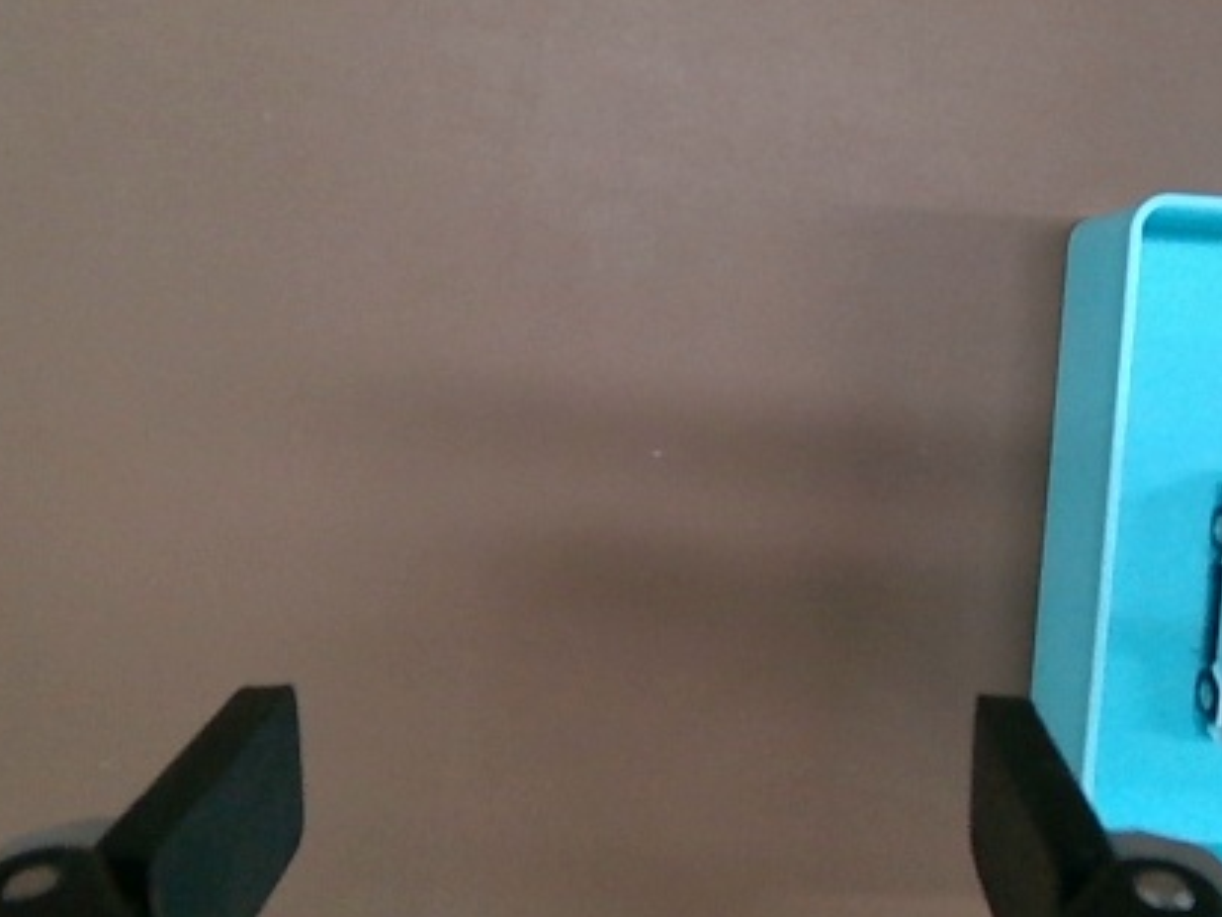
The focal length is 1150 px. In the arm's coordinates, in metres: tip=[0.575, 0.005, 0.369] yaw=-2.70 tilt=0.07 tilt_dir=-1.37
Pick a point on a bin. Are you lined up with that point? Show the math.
Bin: pixel (1101, 452)
Where the gripper would land: (678, 399)
Gap right in the picture ≈ 0.171 m
Gap up in the picture ≈ -0.015 m
Picture right, in the arm's axes = (cos(yaw), sin(yaw)) = (cos(-2.70), sin(-2.70)) = (-0.904, -0.427)
Picture up, in the arm's axes = (-sin(yaw), cos(yaw)) = (0.427, -0.904)
Move = gap right × picture right + gap up × picture up = 0.171 × (-0.904, -0.427) + (-0.015) × (0.427, -0.904) = (-0.161, -0.059) m
New position = tip + move = (0.575, 0.005) + (-0.161, -0.059) = (0.414, -0.054) m
Length of the move = √((-0.161)² + (-0.059)²) = 0.171 m
Lined up (within 0.02 m)? 0.171 ≥ 0.02, so no
